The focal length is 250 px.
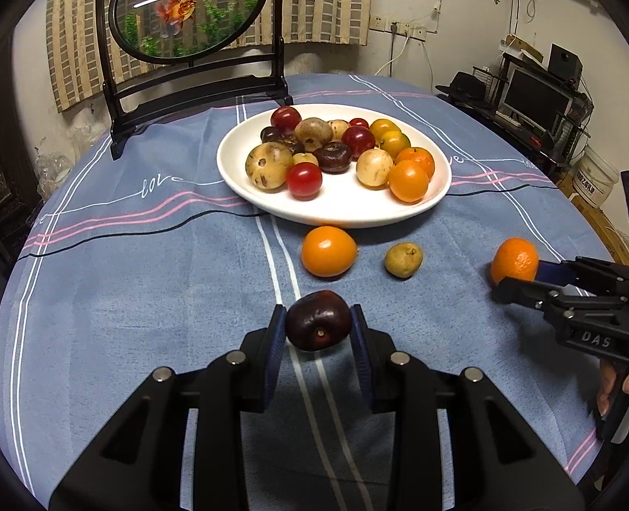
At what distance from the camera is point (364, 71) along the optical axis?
940 mm

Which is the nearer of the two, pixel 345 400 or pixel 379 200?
pixel 345 400

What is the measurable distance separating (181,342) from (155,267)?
0.238 ft

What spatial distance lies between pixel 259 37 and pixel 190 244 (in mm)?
992

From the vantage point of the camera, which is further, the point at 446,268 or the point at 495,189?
the point at 495,189

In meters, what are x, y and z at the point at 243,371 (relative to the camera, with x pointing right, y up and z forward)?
(-0.023, -0.038, 0.074)

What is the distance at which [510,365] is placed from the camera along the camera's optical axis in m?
0.128

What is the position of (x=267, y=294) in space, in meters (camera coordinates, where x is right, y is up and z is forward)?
(-0.032, -0.027, 0.168)

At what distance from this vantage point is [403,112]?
387 mm

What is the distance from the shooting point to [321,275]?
0.170 meters

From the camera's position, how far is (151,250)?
0.612 ft

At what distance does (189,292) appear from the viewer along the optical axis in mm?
166

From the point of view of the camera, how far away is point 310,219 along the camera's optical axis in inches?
6.82

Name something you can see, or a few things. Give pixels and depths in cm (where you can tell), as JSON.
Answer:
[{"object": "white plate", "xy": [345, 211]}, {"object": "yellow-brown fruit", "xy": [403, 259], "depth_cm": 16.5}, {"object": "dark purple plum", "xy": [318, 321], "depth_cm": 10.7}, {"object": "monitor", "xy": [535, 96]}, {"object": "black stand", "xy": [187, 26]}]

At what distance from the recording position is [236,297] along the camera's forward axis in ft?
0.543

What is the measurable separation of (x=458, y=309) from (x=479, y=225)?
4.29 inches

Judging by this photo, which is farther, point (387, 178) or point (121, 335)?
point (387, 178)

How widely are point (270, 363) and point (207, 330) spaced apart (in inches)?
3.45
